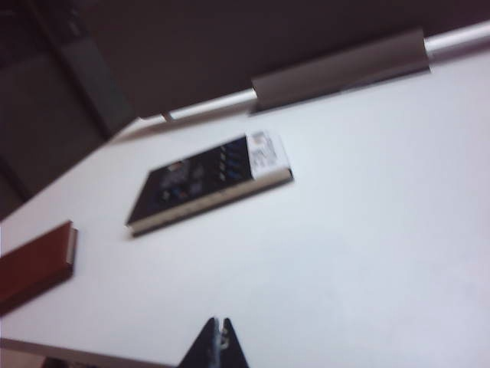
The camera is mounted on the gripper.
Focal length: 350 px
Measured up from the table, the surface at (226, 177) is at one inch.
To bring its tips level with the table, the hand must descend six inches.
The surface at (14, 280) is one inch above the table.
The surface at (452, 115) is zero inches above the table.
